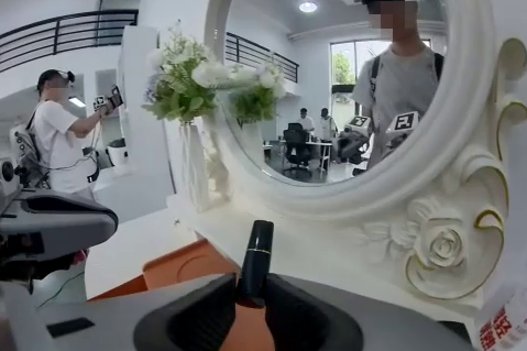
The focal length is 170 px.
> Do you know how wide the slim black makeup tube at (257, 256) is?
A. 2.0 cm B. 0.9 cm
A.
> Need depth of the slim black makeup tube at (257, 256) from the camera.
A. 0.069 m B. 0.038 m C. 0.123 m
C.
